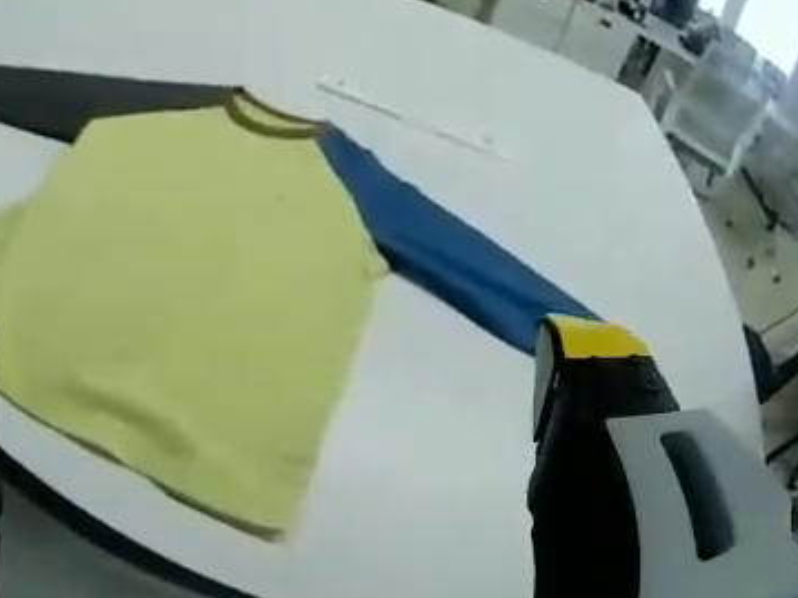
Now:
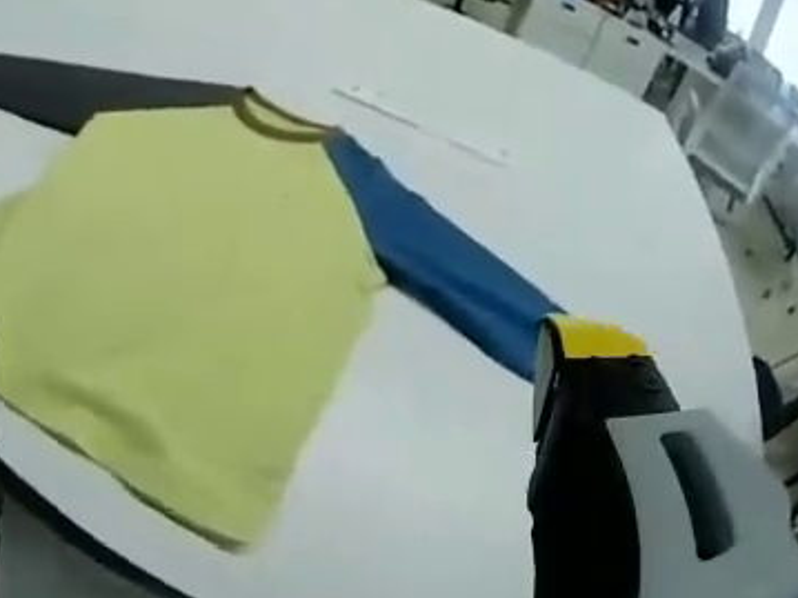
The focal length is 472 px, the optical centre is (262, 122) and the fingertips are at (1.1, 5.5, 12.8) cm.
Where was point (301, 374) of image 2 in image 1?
[315, 363]
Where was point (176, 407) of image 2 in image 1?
[195, 407]
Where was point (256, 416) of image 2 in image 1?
[269, 409]
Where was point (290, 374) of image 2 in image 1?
[304, 364]
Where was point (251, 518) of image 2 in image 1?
[282, 507]
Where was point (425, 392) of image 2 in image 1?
[433, 372]
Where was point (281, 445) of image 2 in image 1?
[303, 432]
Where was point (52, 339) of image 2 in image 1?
[67, 345]
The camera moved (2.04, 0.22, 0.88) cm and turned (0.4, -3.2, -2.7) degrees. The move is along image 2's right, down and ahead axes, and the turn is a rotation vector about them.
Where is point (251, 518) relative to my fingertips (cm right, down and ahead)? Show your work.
Match in image 1: (282, 507)
Lens distortion: too large to triangulate
Depth ≈ 20.5 cm
Right of the camera ≈ -0.7 cm
Down from the camera ≈ 23.5 cm
Offset = (right, down, depth) - fingertips = (-0.7, 23.5, 20.5) - (1.1, 5.5, 12.8) = (-1.8, 18.0, 7.7) cm
Is that point where the fingertips would close? no
